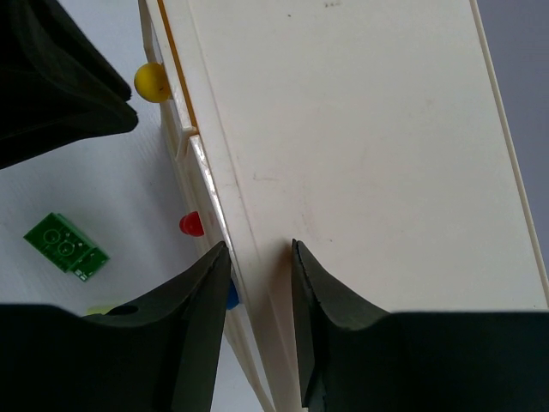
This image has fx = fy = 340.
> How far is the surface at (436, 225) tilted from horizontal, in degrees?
0
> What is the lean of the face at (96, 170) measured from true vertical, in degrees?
90
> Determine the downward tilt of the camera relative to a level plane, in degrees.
72
